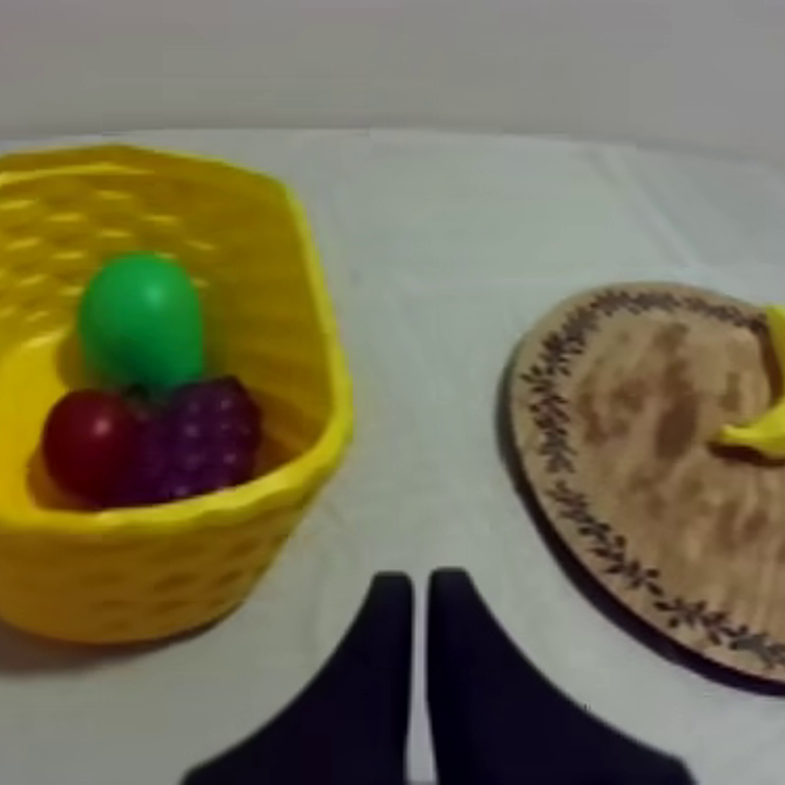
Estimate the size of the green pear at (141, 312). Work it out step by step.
Physical size: about 6.5 cm
Edges: (141, 253), (141, 387)
Size in pixels = 387 - 253 = 134 px
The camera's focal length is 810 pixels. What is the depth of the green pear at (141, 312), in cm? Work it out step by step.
Depth = focal length * physical size / size in pixels = 810 * 6.5 / 134 = 39.3 cm
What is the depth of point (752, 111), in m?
0.719
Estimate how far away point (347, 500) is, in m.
0.382
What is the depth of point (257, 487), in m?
0.247
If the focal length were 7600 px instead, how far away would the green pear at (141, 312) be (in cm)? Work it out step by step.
Depth = focal length * physical size / size in pixels = 7600 * 6.5 / 134 = 368.7 cm
